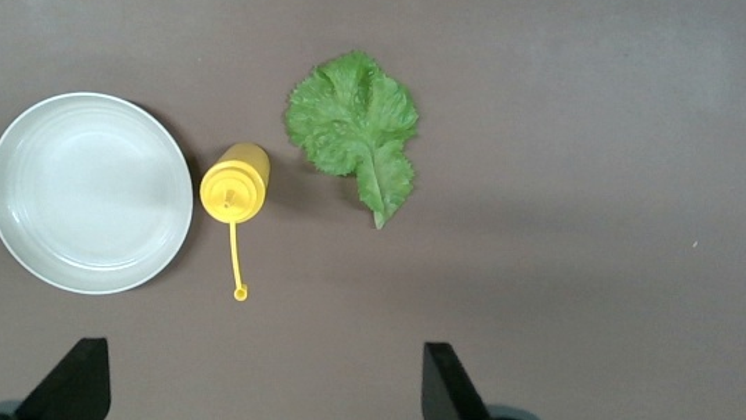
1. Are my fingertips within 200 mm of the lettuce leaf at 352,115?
No
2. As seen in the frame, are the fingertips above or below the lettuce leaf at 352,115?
Below
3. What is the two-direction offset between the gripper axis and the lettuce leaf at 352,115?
Right 59 mm; up 60 mm
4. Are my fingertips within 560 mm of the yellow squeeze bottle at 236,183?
Yes
